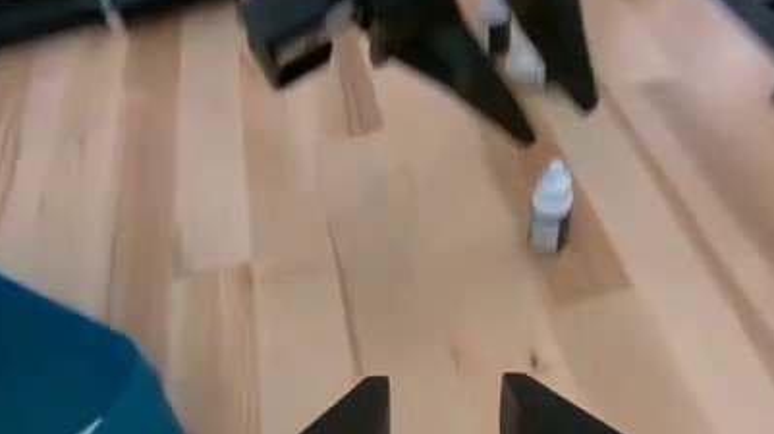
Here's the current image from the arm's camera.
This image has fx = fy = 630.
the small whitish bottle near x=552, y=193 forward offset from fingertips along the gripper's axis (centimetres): 18.1
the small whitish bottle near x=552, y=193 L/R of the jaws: right
